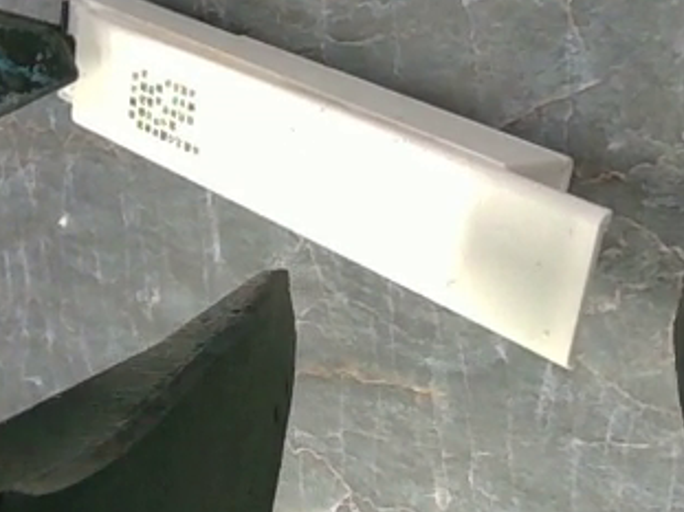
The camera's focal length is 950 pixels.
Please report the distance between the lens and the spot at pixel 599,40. 16.9 centimeters.
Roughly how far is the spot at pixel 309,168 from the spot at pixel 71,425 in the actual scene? 10.7 centimeters.
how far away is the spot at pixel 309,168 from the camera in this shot 19.3 centimeters.
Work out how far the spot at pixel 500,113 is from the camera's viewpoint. 18.9 centimeters.
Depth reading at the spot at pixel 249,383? 12.4 centimeters.
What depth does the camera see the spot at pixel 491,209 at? 16.3 centimeters.
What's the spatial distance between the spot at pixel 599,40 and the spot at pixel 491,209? 3.9 centimeters.
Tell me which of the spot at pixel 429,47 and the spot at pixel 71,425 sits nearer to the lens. The spot at pixel 71,425.
